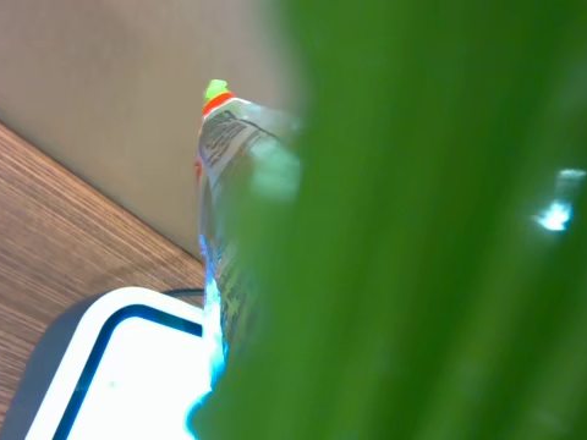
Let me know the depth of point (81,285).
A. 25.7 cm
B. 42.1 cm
A.
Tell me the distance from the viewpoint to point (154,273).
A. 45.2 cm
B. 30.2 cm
B.
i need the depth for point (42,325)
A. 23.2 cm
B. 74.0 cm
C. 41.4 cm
A.
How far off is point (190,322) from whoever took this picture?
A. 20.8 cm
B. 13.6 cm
A.
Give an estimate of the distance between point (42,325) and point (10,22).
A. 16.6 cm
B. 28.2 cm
A.
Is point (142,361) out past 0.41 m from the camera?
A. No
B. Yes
A.
